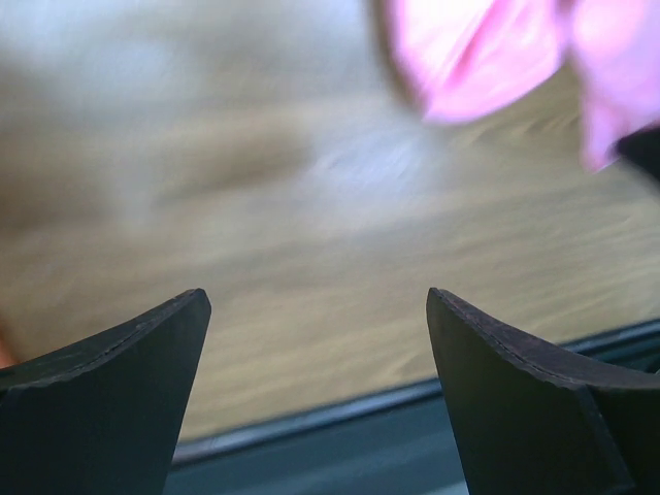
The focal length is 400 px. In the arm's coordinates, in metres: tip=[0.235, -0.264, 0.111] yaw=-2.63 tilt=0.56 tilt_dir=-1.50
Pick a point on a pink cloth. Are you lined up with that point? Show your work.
Pink cloth: at (470, 56)
Spot straight below the gripper: (280, 220)
Offset right in the image ≈ 0.101 m
Offset up in the image ≈ 0.086 m
Image right, in the arm's axes = (cos(yaw), sin(yaw)) = (cos(-2.63), sin(-2.63)) = (-0.872, -0.490)
Image up, in the arm's axes = (-sin(yaw), cos(yaw)) = (0.490, -0.872)
Move = offset right · image right + offset up · image up = 0.101 · (-0.872, -0.490) + 0.086 · (0.490, -0.872) = (-0.046, -0.124) m
Target = tip + move = (0.235, -0.264) + (-0.046, -0.124) = (0.189, -0.388) m
Distance to move = √((-0.046)² + (-0.124)²) = 0.132 m
Lined up (within 0.02 m)? 0.132 ≥ 0.02, so no
